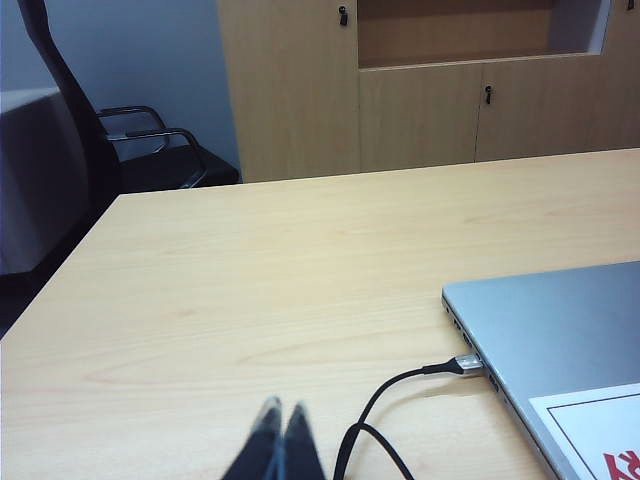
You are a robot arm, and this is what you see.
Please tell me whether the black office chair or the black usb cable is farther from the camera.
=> The black office chair
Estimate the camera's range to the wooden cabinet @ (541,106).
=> 76.6 inches
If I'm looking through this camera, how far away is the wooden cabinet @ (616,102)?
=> 77.9 inches
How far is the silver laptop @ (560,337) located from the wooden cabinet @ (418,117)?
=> 67.0 inches
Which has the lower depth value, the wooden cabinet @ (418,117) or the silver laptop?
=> The silver laptop
